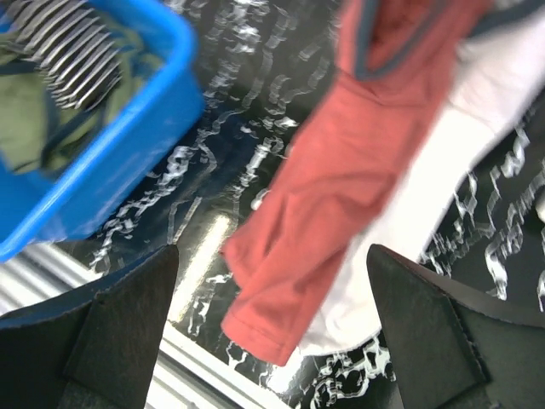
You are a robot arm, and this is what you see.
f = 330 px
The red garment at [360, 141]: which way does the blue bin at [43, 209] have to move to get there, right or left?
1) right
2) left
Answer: 1
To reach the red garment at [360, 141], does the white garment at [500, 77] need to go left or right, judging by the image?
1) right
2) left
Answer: 2
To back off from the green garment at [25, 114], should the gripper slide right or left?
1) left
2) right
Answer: 2
